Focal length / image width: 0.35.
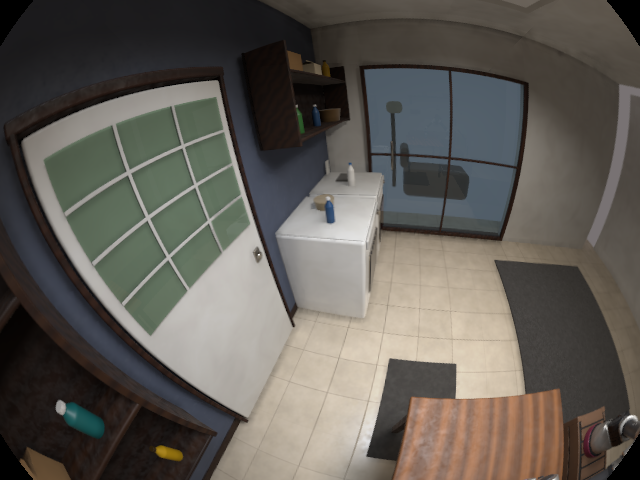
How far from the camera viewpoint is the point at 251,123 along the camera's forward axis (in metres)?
1.31

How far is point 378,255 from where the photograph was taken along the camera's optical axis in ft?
9.13

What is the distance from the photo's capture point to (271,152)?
62.38 inches

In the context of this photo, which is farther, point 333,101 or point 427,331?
point 333,101

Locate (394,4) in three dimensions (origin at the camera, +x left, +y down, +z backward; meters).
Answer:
(-0.689, -2.177, -1.173)

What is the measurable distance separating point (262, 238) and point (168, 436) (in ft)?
4.48

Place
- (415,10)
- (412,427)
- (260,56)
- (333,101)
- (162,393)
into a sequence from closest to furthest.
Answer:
(412,427)
(162,393)
(260,56)
(415,10)
(333,101)

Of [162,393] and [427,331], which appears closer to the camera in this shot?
[162,393]

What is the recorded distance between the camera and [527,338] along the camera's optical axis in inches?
53.54

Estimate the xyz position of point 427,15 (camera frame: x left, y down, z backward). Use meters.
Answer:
(-1.119, -2.337, -1.303)

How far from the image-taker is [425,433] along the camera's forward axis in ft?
1.97

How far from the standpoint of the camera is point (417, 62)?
5.834 feet

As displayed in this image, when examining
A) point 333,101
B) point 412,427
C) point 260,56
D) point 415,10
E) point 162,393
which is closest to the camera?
point 412,427

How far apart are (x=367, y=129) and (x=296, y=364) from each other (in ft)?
8.49

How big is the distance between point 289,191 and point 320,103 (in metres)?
1.20

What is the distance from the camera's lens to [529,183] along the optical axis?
1994mm

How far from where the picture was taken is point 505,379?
1.18 metres

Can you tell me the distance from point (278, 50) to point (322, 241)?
1305mm

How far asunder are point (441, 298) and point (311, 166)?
6.460 feet

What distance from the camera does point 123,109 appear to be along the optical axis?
48.2cm

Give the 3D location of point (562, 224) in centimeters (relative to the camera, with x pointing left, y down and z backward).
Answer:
(-370.6, -23.7, -199.1)

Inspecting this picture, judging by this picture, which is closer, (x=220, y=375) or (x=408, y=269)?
(x=220, y=375)

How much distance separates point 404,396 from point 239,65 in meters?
2.58
